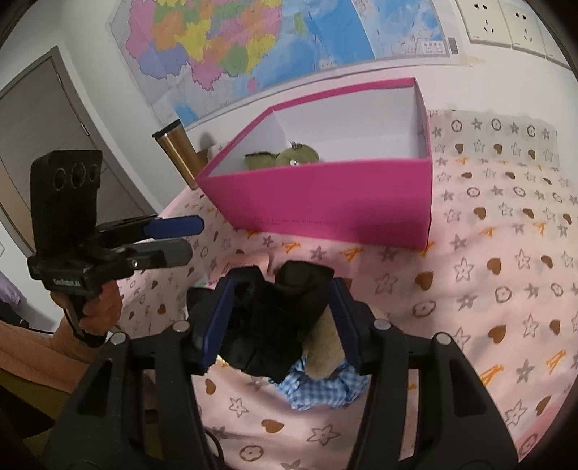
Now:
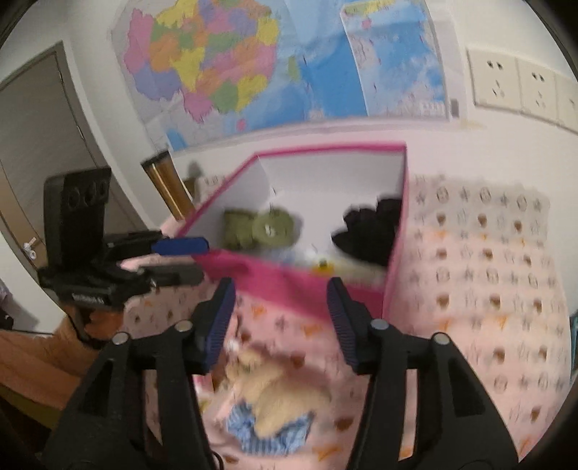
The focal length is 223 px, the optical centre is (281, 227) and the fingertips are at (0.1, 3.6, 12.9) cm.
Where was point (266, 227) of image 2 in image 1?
[290, 161]
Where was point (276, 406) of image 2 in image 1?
[327, 343]
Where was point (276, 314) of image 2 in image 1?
[311, 246]
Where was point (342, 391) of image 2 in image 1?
[400, 311]
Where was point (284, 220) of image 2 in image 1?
[308, 153]
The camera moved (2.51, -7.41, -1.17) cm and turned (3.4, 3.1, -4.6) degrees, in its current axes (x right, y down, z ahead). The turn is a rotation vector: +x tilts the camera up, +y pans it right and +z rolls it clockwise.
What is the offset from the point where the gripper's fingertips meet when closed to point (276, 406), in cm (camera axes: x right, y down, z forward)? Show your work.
In image 1: (327, 343)
Lens distortion: too large to triangulate
Depth ≈ 16.9 cm
Right of the camera ≈ -0.5 cm
Down from the camera ≈ 17.8 cm
Offset = (right, down, depth) - fingertips = (-0.5, 17.8, 16.9) - (0.1, 3.6, 12.9) = (-0.6, 14.2, 4.0) cm
Would the fingertips close on that exact spot? no
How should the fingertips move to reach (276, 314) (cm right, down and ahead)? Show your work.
In image 1: (311, 246)
Lens distortion: too large to triangulate
Depth ≈ 27.5 cm
Right of the camera ≈ -0.7 cm
Down from the camera ≈ 11.3 cm
Offset = (right, down, depth) - fingertips = (-0.7, 11.3, 27.5) - (0.1, 3.6, 12.9) = (-0.8, 7.7, 14.6) cm
Would the fingertips close on that exact spot? no
